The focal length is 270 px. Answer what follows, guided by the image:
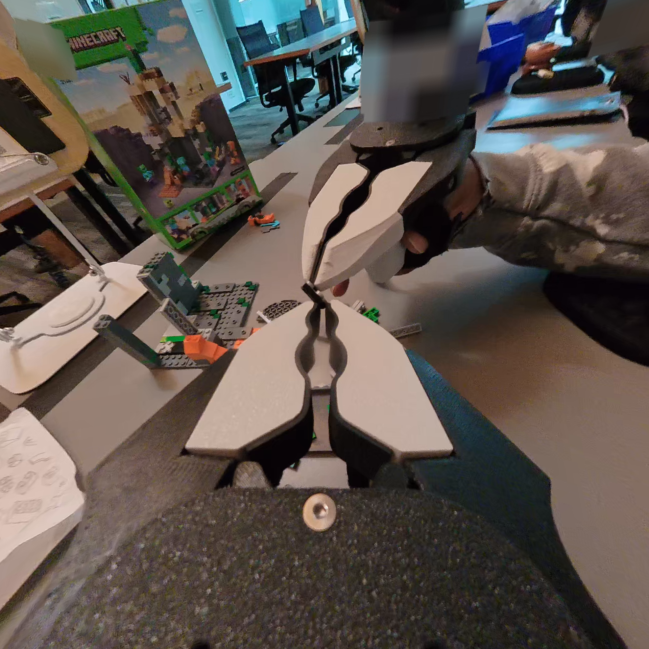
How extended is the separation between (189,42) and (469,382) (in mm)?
550

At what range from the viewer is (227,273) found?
39.4 cm

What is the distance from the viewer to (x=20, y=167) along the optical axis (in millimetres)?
294

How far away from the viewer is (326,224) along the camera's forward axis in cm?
15.1

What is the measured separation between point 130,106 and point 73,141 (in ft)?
0.28

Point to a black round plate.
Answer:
(281,308)

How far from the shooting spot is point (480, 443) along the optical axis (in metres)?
0.07

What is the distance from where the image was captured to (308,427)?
0.244 feet

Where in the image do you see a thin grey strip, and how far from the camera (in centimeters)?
[404, 330], 26.2 centimeters

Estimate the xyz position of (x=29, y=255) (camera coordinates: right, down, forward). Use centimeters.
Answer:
(-264.5, -61.7, 244.2)

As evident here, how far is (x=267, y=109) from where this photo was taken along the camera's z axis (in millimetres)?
4660

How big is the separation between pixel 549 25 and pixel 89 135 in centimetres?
140.7

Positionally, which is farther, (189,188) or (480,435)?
(189,188)

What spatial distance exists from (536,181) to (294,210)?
37.1cm

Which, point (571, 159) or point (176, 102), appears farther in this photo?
point (176, 102)

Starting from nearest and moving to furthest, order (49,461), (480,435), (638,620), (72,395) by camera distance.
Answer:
(480,435) < (638,620) < (49,461) < (72,395)

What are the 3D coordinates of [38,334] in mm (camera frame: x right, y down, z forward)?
(-392, 13, 373)

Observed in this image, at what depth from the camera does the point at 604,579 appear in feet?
0.46

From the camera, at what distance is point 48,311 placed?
1.355 ft
